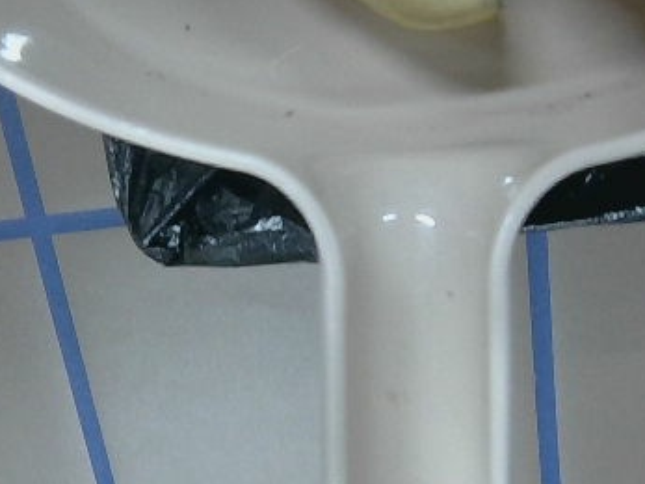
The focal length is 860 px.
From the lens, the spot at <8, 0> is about 16.6 cm away.
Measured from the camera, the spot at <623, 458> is 43.9 cm away.
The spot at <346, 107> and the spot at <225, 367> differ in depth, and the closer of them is the spot at <346, 107>.
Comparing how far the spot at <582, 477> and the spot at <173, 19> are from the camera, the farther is the spot at <582, 477>.
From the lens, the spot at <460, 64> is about 18.8 cm away.
